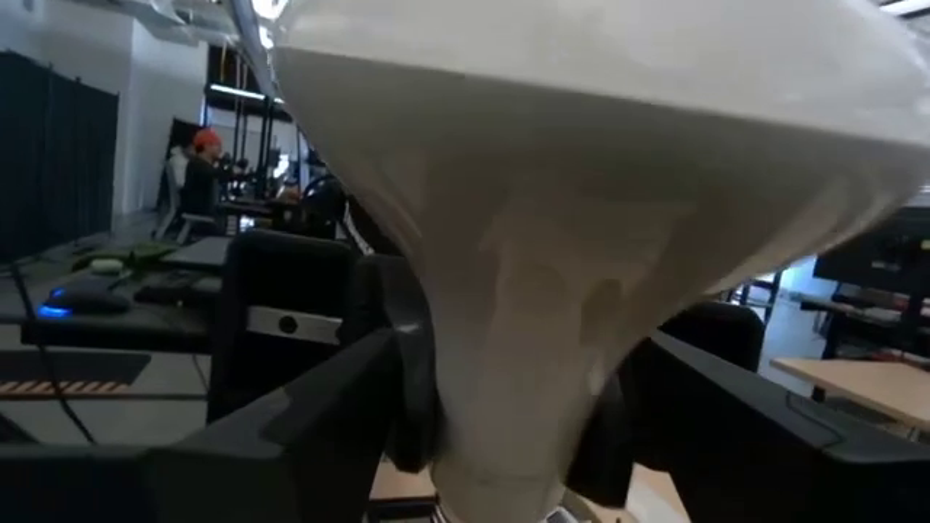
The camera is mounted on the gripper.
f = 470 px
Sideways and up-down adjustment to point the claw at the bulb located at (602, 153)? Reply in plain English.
3 millimeters to the right and 49 millimeters up.
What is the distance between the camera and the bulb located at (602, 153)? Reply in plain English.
Approximately 49 millimeters.
